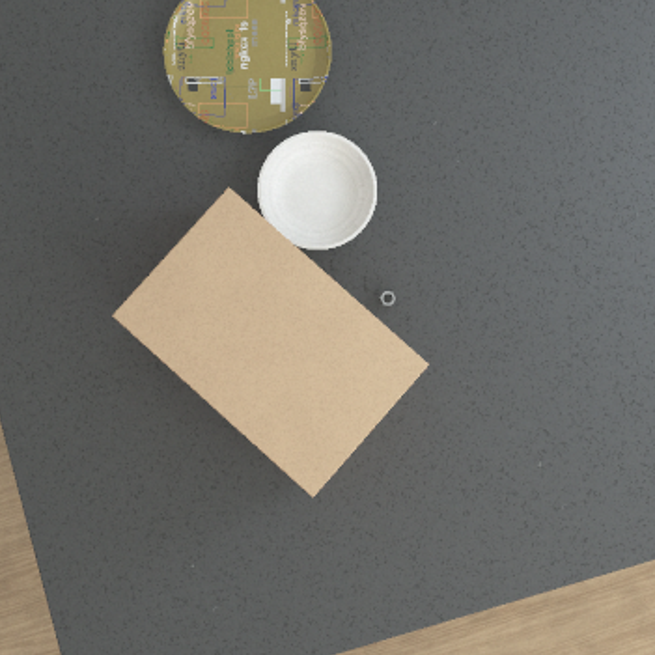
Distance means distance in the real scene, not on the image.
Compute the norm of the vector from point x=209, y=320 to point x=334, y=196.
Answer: 19.2 centimeters.
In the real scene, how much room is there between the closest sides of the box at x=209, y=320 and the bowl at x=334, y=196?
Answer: 0.6 centimeters.
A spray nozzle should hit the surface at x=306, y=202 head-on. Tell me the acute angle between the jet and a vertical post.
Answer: 0 deg.
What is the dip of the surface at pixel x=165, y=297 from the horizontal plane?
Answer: 0 deg.
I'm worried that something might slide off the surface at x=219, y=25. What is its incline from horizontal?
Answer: 0 deg.
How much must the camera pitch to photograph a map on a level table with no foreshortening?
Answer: 5 deg.
